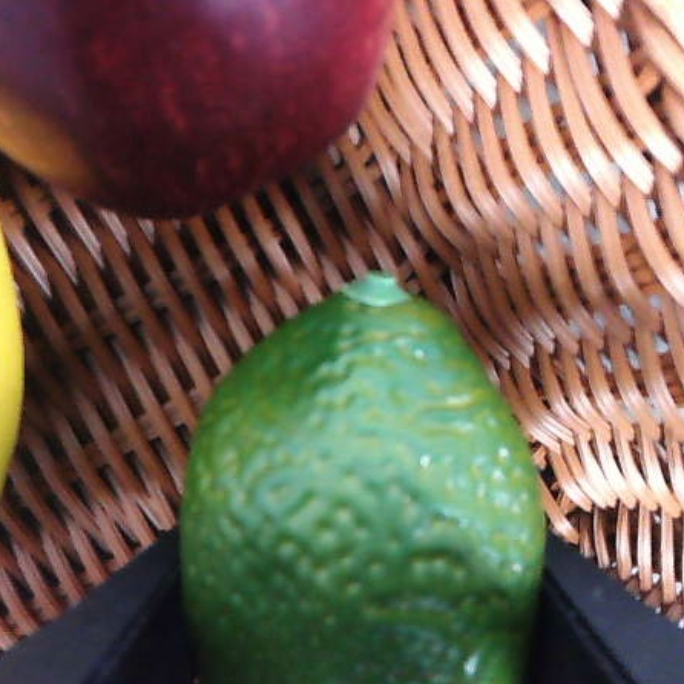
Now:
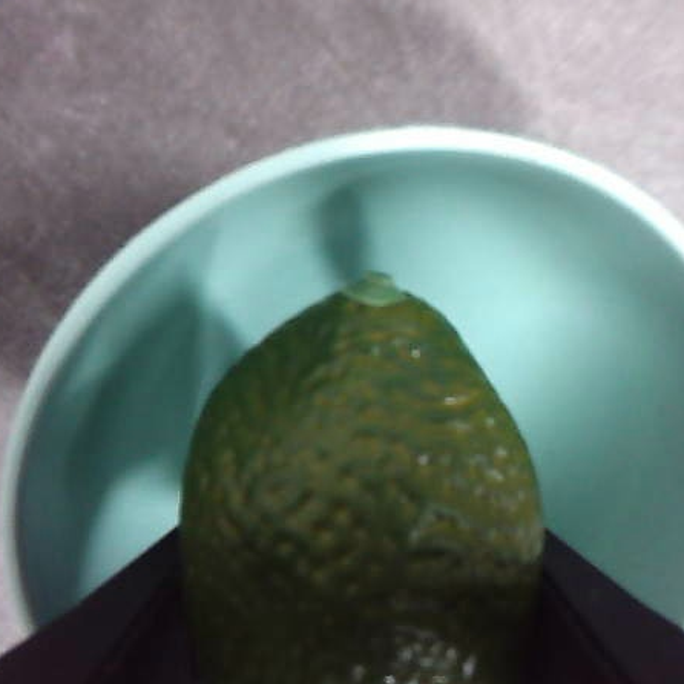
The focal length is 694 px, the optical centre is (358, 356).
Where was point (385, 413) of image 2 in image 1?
moved
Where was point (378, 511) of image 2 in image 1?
moved
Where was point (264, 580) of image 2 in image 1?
moved
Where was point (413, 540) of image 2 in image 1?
moved
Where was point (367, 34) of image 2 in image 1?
out of view
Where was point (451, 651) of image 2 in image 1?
moved
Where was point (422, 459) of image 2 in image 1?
moved
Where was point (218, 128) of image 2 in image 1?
out of view
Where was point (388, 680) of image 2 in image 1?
moved
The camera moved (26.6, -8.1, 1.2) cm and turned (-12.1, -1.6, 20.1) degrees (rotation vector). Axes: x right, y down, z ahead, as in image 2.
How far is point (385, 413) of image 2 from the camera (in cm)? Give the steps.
Match in image 1: it moved, so can't triangulate
Depth ≈ 8.1 cm
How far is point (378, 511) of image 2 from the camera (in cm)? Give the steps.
Match in image 1: it moved, so can't triangulate
Depth ≈ 7.8 cm
